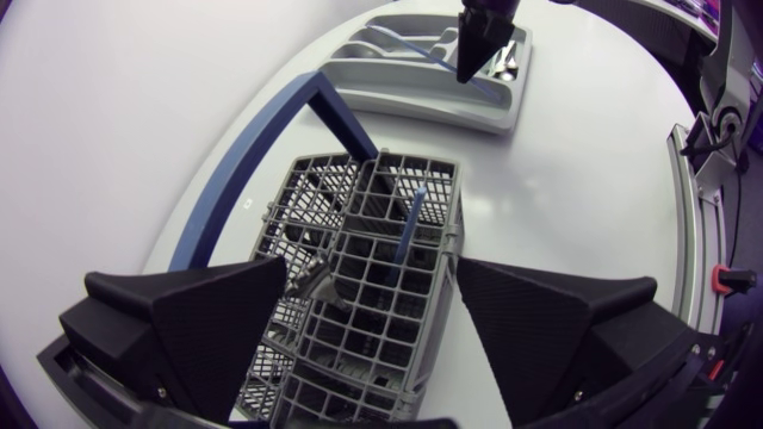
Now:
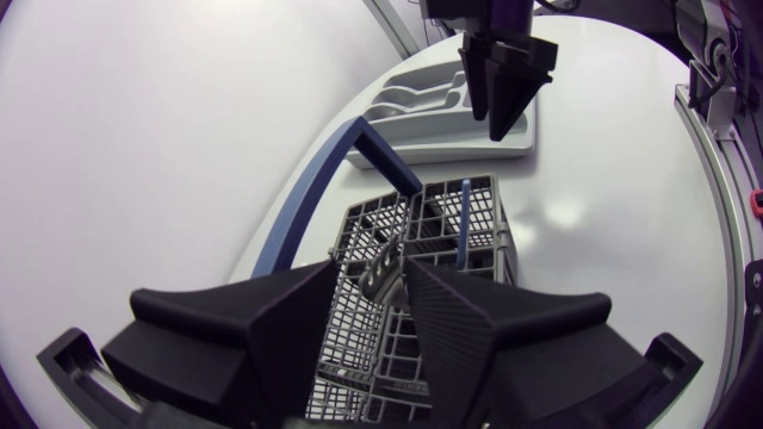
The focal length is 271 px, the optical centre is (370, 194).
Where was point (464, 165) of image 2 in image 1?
[435, 127]
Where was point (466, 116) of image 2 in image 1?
[448, 76]
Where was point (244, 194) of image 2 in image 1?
[200, 118]
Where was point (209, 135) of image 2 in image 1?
[172, 53]
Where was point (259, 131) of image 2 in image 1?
[225, 52]
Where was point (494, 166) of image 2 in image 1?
[466, 136]
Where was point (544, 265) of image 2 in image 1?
[495, 255]
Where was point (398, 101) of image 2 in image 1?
[378, 43]
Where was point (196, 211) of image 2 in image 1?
[148, 134]
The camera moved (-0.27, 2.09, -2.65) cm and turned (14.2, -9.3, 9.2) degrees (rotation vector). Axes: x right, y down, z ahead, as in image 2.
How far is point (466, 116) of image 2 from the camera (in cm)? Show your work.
In image 1: (448, 76)
Lens distortion: too large to triangulate
Estimated depth ≈ 39.5 cm
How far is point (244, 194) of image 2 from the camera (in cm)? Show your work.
In image 1: (200, 118)
Lens distortion: too large to triangulate
Estimated depth ≈ 65.5 cm
